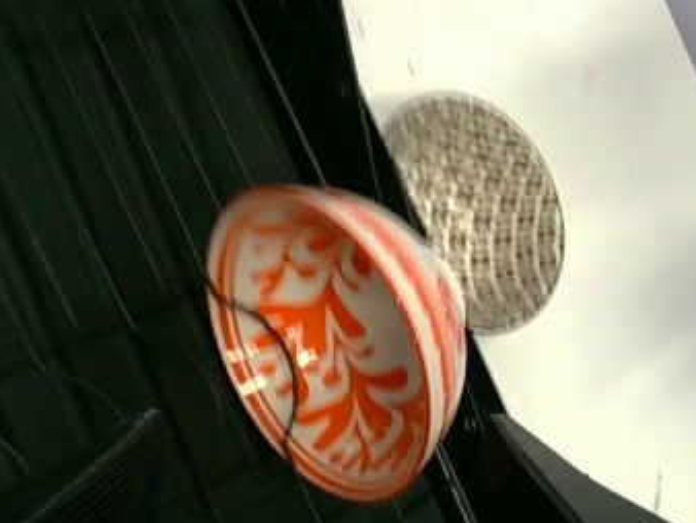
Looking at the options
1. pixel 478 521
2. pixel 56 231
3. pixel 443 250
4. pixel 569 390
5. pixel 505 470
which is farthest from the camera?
pixel 569 390

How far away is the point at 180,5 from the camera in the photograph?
36.5 cm

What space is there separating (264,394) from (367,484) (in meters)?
0.060

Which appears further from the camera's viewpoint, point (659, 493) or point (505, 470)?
point (659, 493)

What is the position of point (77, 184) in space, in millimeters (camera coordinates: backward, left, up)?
(-326, 108, 30)

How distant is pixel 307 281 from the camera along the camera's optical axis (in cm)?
32.2

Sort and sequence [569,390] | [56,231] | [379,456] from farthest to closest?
[569,390] > [56,231] > [379,456]

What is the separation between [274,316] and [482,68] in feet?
0.831

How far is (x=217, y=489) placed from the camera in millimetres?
324

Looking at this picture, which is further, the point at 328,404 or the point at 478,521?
the point at 478,521

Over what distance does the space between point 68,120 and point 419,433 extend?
187 millimetres

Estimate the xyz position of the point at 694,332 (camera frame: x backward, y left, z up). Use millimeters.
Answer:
(-543, -236, -49)

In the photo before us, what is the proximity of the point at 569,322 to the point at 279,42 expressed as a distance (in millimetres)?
251

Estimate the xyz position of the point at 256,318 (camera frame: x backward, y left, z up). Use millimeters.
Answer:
(-319, 36, -23)

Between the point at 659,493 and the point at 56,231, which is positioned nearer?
the point at 56,231

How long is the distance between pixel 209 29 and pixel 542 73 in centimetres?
24.7

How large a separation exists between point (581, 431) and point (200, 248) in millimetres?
255

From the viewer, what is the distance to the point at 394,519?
35.7 cm

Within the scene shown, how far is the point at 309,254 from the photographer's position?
1.031 ft

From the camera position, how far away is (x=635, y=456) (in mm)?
483

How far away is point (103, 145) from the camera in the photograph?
335 mm

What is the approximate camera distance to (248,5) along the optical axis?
0.355m

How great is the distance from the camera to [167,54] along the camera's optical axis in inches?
14.08
